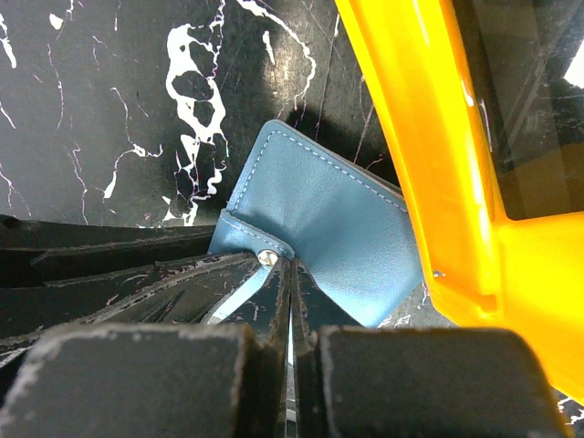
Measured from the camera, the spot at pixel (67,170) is 7 in away.
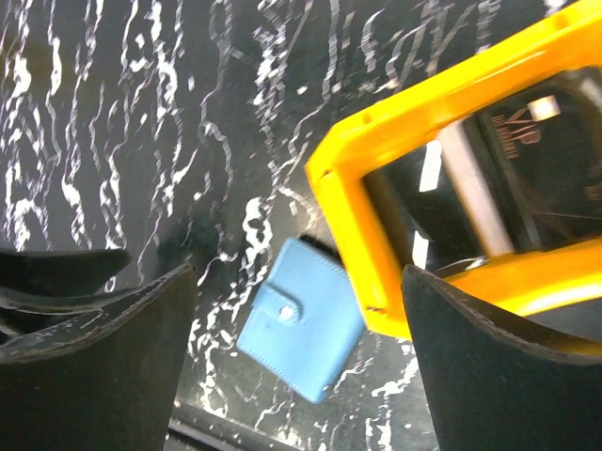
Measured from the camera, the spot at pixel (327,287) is 10 in away.
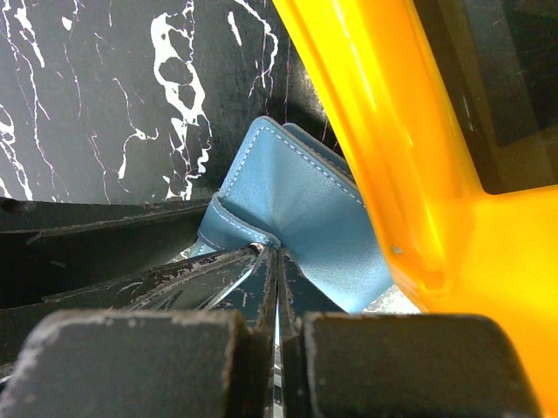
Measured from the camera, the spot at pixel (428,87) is 4 in away.
